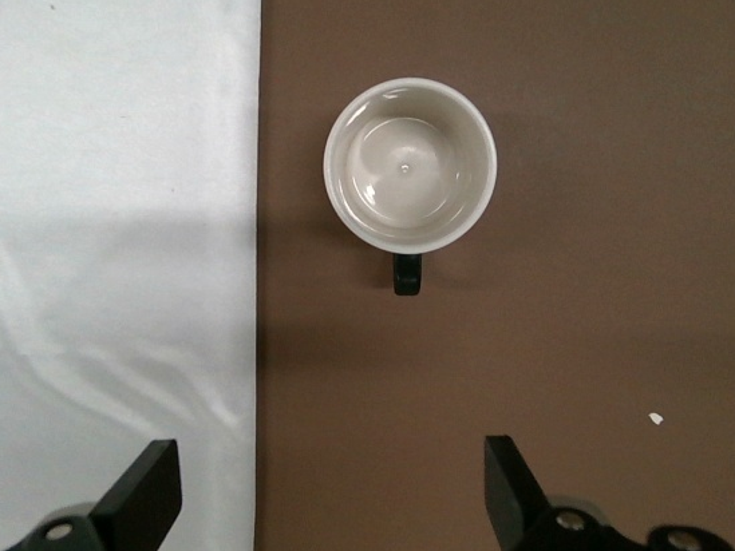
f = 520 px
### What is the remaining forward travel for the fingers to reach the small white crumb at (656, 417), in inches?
Close to 8.2 in.

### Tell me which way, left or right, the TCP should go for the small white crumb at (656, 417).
Confirmed: right.

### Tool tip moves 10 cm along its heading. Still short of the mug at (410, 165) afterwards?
Yes

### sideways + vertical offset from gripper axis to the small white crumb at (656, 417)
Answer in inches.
It's 9.0 in right and 3.4 in down.

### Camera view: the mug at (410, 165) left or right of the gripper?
Right for the mug at (410, 165).

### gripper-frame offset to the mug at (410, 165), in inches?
Move the gripper 1.7 in right, 3.9 in up and 8.3 in forward.

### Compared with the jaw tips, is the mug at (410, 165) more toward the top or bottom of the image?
The mug at (410, 165) is closer to the top edge than the jaw tips.

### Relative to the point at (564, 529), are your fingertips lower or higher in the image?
The fingertips are higher in the image.

